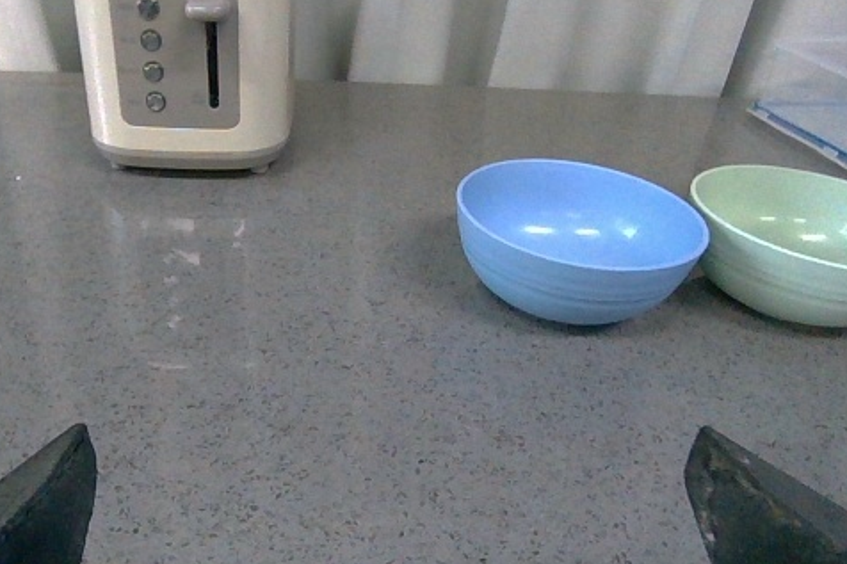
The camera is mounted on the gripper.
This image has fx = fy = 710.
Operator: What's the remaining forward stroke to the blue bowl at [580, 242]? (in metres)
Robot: 0.321 metres.
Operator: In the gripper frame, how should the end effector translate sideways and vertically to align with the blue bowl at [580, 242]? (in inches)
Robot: Right 6.1 inches, down 4.7 inches.
